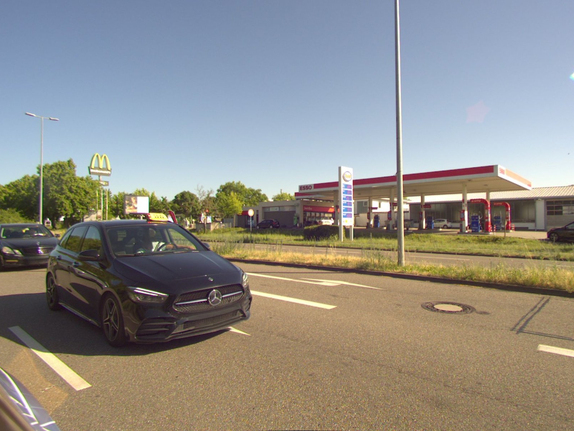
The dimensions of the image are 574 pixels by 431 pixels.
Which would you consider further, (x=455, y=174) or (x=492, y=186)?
(x=492, y=186)

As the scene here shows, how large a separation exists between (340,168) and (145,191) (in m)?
52.9

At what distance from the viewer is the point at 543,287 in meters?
6.90

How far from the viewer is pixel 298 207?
179ft

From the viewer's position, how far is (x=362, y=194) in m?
48.3

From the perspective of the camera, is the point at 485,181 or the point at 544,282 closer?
the point at 544,282

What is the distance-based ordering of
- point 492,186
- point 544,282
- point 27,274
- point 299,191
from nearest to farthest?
point 544,282, point 27,274, point 492,186, point 299,191

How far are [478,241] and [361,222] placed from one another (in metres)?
38.6

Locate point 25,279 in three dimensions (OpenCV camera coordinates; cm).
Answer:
(-693, 166, 983)

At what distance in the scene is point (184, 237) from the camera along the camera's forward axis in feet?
19.7

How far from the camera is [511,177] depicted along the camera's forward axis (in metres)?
33.3

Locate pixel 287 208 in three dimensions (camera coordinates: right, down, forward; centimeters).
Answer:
(22, -103, 5671)

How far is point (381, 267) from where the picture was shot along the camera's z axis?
9712mm

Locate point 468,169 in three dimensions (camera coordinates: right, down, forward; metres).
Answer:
(16.38, -4.04, 31.61)

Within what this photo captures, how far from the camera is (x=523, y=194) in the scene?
51431mm

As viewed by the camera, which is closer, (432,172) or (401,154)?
(401,154)

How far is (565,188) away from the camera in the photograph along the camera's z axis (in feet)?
167

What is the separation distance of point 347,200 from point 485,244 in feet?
38.2

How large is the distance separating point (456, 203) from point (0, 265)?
55.3 m

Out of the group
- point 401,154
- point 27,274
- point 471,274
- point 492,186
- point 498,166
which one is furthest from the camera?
point 492,186

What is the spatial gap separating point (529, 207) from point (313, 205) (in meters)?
30.5

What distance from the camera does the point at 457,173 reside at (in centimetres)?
3226

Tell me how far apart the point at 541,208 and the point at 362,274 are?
4931 centimetres
